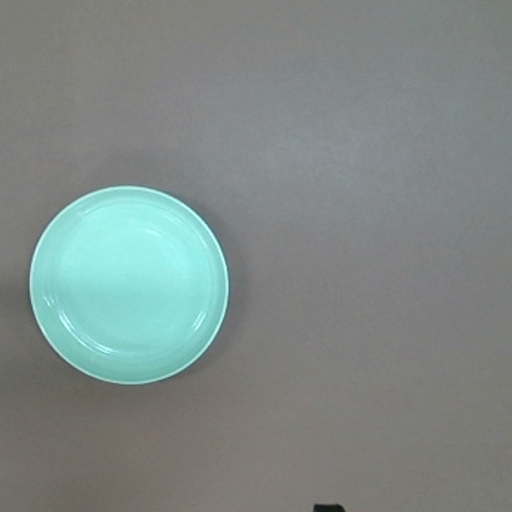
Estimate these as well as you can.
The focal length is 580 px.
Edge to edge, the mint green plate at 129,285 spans 198 millimeters.
